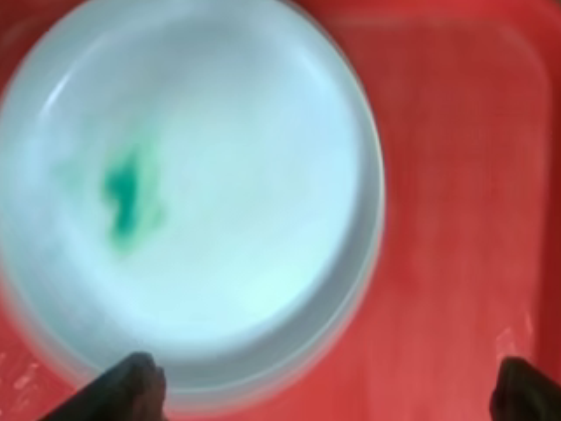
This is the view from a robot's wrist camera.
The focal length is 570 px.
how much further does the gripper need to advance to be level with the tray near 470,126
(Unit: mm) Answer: About 159mm.
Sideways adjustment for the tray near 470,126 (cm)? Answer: Right 6.2cm.
